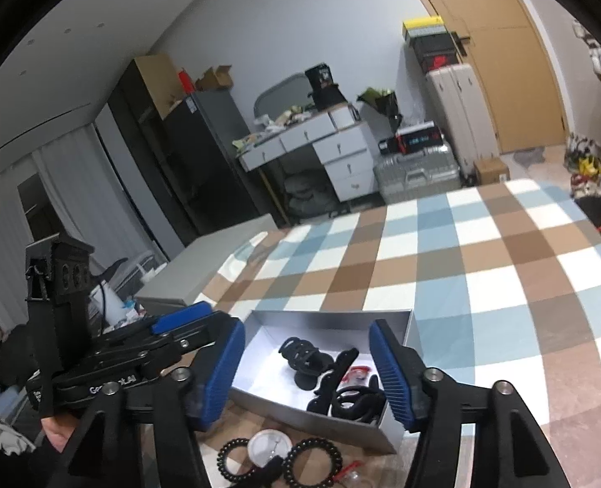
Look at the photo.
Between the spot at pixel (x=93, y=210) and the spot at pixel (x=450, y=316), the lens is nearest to the spot at pixel (x=450, y=316).
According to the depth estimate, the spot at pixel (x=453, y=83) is 104.8 cm from the camera.
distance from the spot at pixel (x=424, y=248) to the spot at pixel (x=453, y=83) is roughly 134.2 cm
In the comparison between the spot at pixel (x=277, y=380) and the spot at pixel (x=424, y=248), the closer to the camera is the spot at pixel (x=277, y=380).
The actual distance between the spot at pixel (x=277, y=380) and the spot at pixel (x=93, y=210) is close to 357.1 cm.
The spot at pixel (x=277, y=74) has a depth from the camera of 185.5 cm.
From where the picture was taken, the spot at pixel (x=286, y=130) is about 165.0 cm away.
